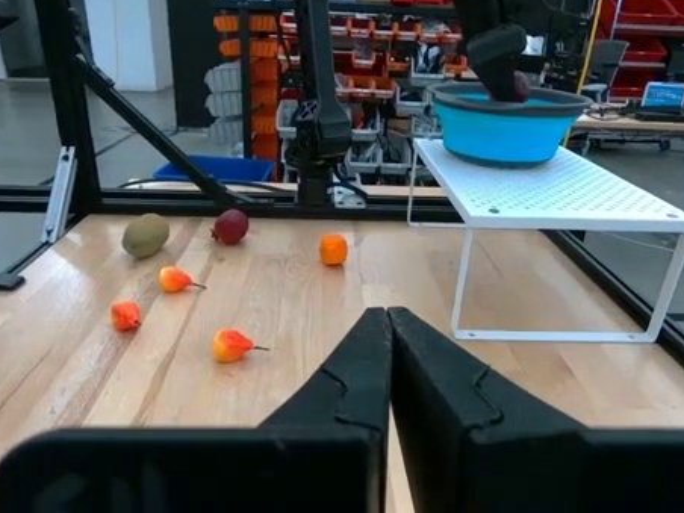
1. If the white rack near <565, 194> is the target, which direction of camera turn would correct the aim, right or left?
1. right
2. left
1.
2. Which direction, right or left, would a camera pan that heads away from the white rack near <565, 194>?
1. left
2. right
1.
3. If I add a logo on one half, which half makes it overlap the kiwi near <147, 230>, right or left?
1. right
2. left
2.
